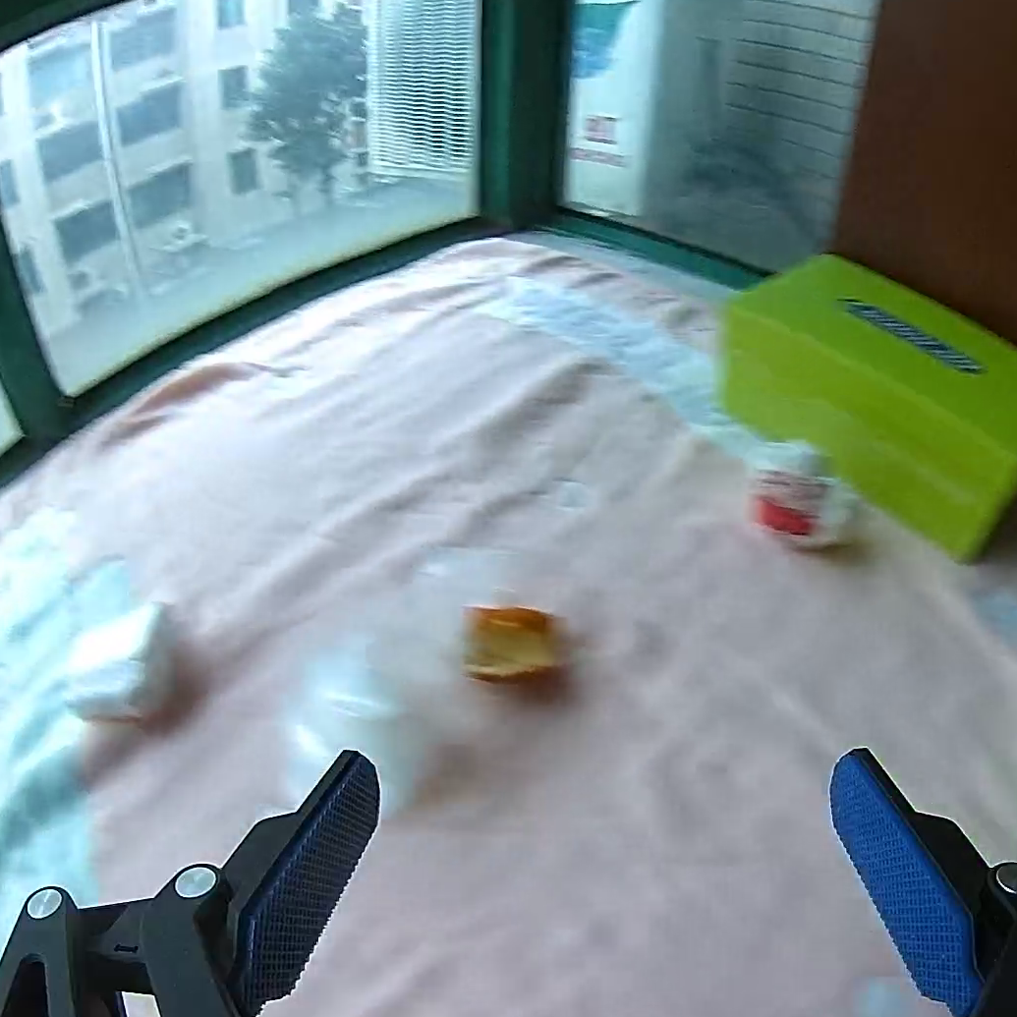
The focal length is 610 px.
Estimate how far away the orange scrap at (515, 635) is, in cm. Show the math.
Actual span: about 3.5 cm
Opposite edges: (514, 687), (516, 605)
Span in pixels = sqrt((516 - 514)^2 + (687 - 605)^2) = 82 px
Distance = focal length * actual span / span in pixels = 610 * 3.5 / 82 = 26.0 cm
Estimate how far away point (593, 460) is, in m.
0.370
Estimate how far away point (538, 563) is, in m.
0.313
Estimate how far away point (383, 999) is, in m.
0.174
